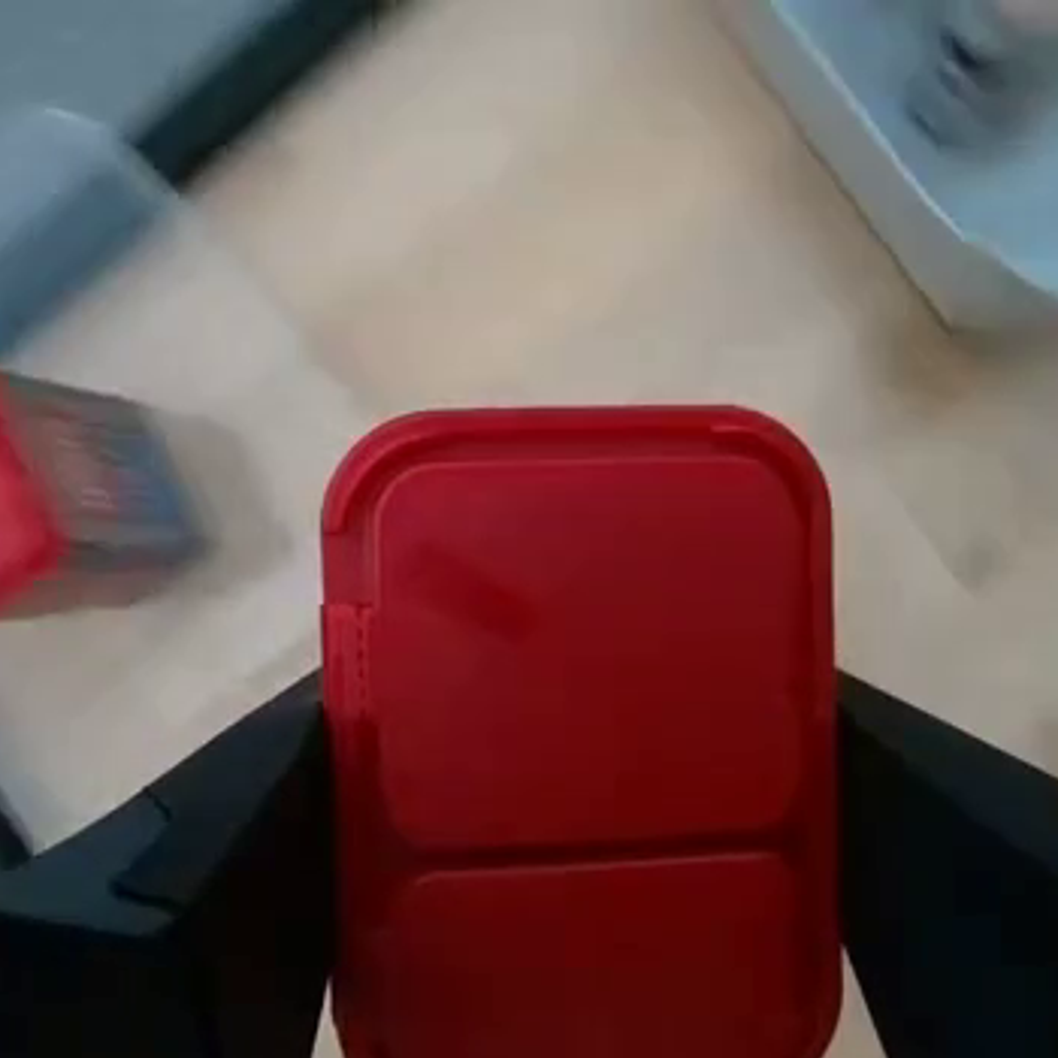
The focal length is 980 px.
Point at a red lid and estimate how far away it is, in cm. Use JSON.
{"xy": [578, 554], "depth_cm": 8.6}
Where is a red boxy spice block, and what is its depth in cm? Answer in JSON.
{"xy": [16, 467], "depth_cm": 25.9}
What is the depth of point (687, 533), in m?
0.087
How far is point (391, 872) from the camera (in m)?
0.085
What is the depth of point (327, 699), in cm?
8.9
